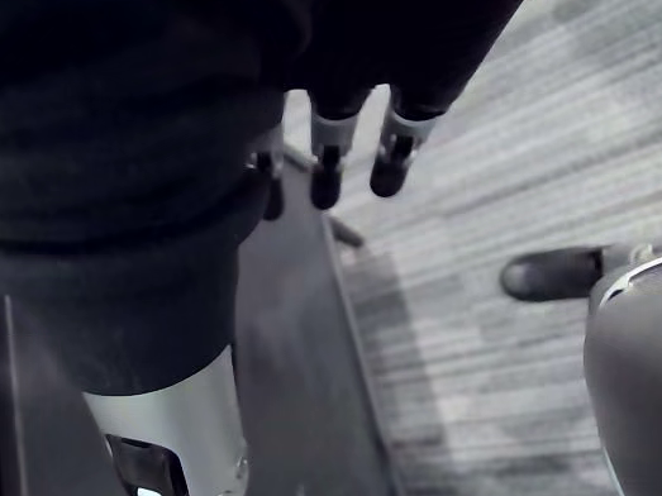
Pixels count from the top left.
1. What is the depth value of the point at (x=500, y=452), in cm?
56.5
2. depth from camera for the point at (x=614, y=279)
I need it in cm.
21.2
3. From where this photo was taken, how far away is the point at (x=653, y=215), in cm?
51.4
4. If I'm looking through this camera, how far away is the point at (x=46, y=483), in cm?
13.2
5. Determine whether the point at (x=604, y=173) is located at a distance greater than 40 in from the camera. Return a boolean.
False
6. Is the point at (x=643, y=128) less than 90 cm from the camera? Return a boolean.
True
